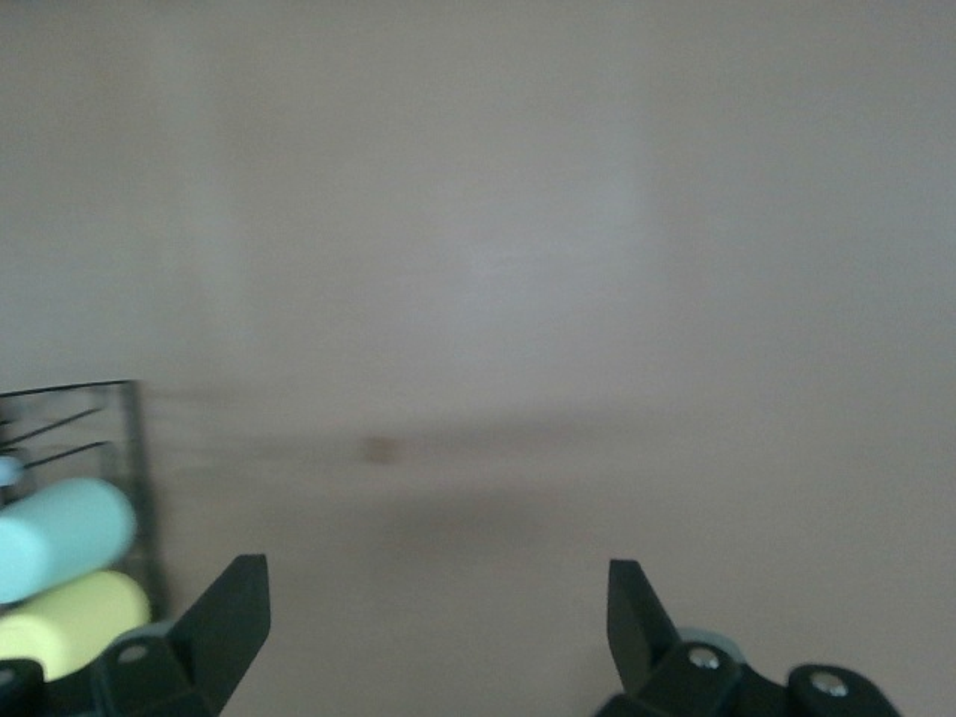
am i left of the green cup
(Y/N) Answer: N
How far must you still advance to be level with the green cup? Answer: 9 inches
